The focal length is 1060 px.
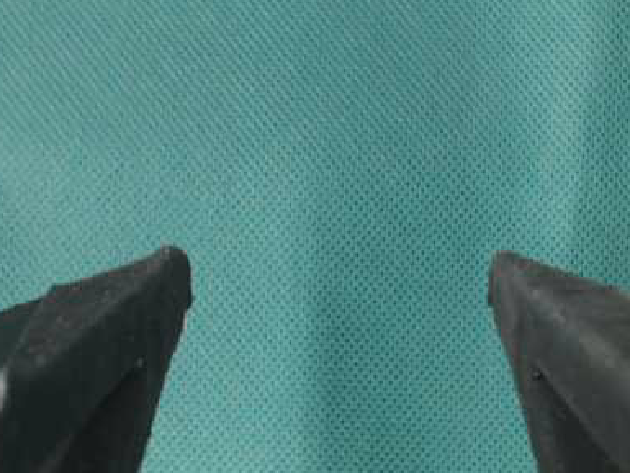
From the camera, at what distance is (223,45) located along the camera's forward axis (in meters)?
0.211

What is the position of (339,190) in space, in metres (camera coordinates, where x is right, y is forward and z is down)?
(0.005, 0.208, -0.009)

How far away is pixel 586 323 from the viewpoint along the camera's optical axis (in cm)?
11.4

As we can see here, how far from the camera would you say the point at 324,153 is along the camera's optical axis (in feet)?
0.686

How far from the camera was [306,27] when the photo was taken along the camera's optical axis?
211mm

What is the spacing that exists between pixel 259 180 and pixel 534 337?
0.088 meters

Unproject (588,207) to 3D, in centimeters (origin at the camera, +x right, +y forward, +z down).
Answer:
(5.4, 20.9, -0.6)

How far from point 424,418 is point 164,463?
50 mm

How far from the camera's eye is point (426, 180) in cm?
20.9

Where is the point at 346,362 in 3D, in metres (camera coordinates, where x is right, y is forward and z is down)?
(0.006, 0.205, 0.024)

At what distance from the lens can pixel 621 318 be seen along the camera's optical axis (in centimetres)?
11.5

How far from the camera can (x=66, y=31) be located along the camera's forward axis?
210 mm

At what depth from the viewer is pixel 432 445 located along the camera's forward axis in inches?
8.02

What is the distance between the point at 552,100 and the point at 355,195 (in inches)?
1.73

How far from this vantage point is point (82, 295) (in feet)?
0.415

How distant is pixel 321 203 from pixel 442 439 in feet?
0.168

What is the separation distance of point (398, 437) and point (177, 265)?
7.5 cm

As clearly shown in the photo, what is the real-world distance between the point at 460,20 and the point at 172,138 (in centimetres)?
6.2
